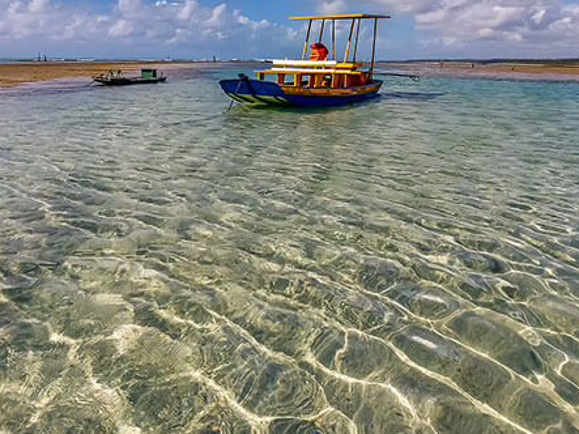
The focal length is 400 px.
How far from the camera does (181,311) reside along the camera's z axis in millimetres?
5516

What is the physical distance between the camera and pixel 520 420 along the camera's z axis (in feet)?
13.8

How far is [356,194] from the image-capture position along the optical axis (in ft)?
34.1

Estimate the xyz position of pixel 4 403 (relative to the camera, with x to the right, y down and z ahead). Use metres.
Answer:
(-2.86, 1.84, 3.99)

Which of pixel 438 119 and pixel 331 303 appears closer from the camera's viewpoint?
pixel 331 303

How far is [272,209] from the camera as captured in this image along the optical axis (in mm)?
9196

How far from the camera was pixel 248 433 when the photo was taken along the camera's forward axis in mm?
3882

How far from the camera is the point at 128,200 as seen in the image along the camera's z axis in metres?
9.38

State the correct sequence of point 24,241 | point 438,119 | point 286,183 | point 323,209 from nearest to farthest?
1. point 24,241
2. point 323,209
3. point 286,183
4. point 438,119

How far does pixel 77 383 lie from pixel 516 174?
1266 centimetres

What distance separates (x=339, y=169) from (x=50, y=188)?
8.38 meters

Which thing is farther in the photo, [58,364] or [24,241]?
[24,241]

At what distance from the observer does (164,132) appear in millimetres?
18497

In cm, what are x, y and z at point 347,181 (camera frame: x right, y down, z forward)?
(164, -111, 1151)

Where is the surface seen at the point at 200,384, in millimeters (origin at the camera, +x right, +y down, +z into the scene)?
(-972, 1780, 4387)

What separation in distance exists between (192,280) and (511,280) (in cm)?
501

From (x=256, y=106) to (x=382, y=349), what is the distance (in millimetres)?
25289

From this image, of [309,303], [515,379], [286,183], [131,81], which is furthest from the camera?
[131,81]

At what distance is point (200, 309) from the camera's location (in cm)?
557

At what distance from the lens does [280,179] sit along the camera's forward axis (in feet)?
38.0

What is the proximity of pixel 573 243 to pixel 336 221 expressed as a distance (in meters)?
4.42

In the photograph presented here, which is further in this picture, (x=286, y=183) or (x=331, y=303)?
(x=286, y=183)

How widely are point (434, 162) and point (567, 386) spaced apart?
1001 cm
